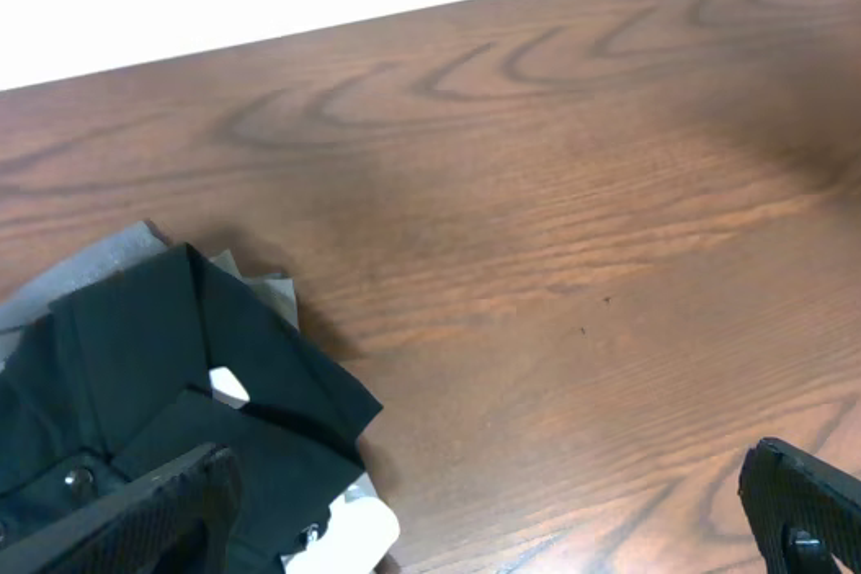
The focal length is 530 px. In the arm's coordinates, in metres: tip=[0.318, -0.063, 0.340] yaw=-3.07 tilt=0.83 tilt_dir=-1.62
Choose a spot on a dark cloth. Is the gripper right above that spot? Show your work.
Dark cloth: at (100, 404)
Spot straight below the gripper: (433, 478)
Error right in the picture ≈ -0.181 m
Error up in the picture ≈ 0.032 m
Picture right, in the arm's axes = (cos(yaw), sin(yaw)) = (cos(-3.07), sin(-3.07)) = (-0.997, -0.072)
Picture up, in the arm's axes = (-sin(yaw), cos(yaw)) = (0.072, -0.997)
Move = error right * picture right + error up * picture up = -0.181 * (-0.997, -0.072) + 0.032 * (0.072, -0.997) = (0.183, -0.019) m
Target = tip + move = (0.318, -0.063) + (0.183, -0.019) = (0.501, -0.082) m
Length of the move = sqrt(0.183^2 + (-0.019)^2) = 0.184 m
Lined up (within 0.02 m)? 0.184 >= 0.02, so no
